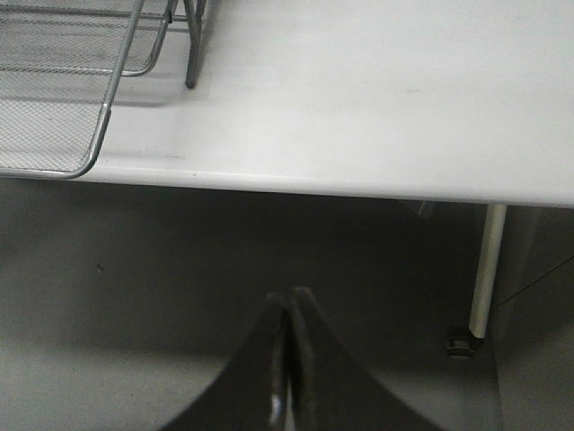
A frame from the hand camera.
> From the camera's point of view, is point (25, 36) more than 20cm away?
Yes
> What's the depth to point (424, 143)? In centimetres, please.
45.5cm
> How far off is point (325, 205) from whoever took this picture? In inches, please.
47.9in
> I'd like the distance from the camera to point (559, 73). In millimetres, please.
498mm
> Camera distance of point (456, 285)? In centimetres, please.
111.7cm
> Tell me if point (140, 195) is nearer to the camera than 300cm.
Yes
